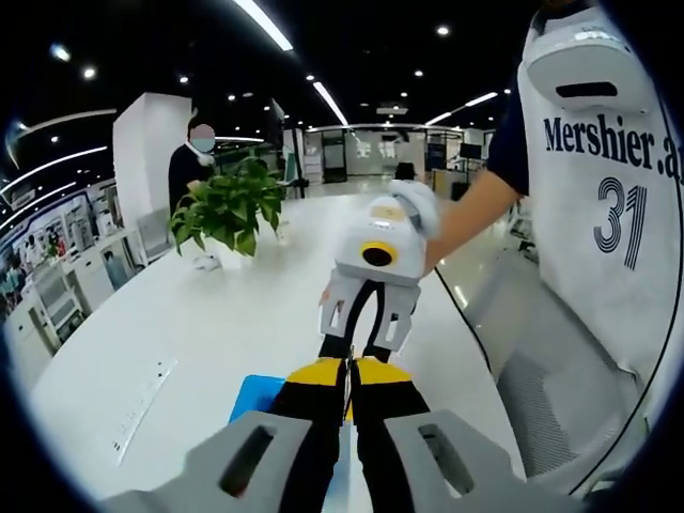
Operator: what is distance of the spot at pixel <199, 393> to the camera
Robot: Around 0.263 meters
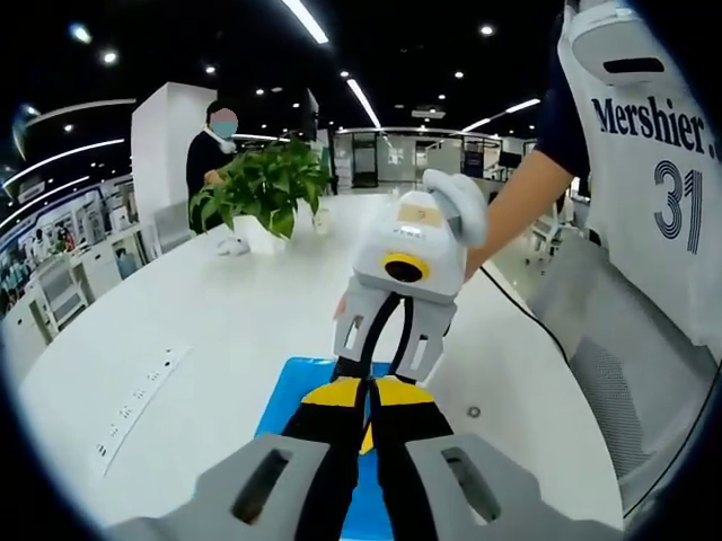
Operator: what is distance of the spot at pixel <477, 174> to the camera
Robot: Around 5.355 meters
